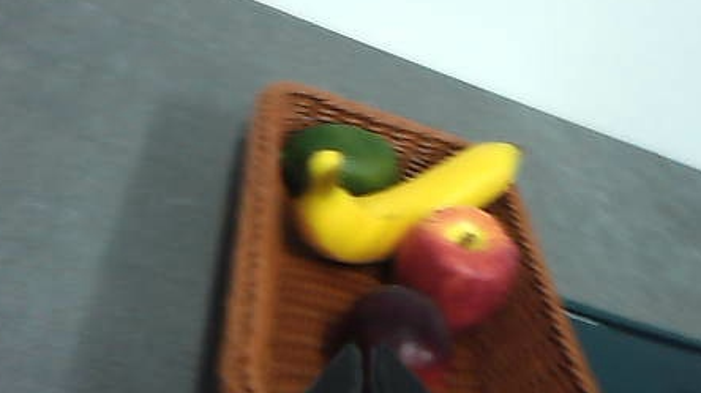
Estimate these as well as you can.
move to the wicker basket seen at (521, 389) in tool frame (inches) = right: 3; down: 7; forward: 9
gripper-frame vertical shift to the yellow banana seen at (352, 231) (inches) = down: 4
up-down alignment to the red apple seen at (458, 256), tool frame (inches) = down: 4
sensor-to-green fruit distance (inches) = 18
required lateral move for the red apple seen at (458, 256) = right
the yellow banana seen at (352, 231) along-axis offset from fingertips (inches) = 11
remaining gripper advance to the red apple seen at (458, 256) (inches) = 10
